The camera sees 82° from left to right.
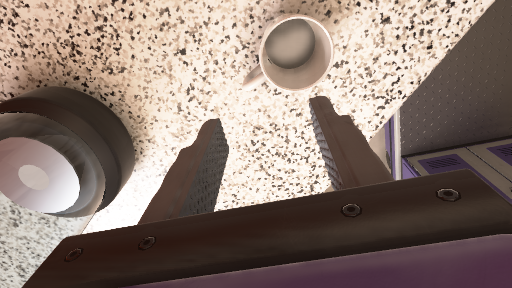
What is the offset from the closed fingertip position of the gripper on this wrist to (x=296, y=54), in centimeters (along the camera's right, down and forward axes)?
(4.8, -11.0, 21.3)

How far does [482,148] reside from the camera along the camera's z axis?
45.88 inches

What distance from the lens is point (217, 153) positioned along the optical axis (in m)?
0.162

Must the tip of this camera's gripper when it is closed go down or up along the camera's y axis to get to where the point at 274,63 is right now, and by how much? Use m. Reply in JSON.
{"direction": "up", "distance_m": 0.099}

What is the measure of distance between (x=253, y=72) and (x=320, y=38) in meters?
0.093

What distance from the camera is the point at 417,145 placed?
1.245 meters

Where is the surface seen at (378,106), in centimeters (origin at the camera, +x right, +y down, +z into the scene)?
(18.1, -5.5, 43.4)

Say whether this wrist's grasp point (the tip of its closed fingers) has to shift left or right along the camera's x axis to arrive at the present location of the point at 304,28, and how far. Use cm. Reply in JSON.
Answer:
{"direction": "right", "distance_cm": 5.6}

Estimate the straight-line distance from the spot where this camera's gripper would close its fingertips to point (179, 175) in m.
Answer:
0.076

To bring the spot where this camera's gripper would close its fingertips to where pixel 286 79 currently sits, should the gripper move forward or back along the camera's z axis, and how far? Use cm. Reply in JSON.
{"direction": "forward", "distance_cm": 17.4}

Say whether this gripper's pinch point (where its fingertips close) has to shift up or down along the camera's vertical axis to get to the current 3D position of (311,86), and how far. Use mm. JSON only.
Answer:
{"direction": "up", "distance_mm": 52}

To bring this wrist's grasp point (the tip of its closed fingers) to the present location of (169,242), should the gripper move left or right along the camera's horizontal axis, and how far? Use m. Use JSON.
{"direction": "left", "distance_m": 0.028}

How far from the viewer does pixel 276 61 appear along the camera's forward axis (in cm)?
40.3

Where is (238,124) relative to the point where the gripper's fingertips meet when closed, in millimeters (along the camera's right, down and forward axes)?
(-34, -18, 268)

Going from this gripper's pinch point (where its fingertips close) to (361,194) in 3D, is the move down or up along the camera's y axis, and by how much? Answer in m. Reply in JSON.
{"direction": "down", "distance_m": 0.024}

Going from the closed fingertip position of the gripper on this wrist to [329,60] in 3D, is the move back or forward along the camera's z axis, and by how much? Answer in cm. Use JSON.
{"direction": "forward", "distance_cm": 13.1}

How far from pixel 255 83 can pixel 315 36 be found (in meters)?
0.115

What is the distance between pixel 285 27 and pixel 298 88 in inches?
4.13

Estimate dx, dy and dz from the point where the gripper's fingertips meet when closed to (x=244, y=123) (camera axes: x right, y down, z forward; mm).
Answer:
(-25, -20, 267)

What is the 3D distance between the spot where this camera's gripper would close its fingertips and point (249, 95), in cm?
25.4
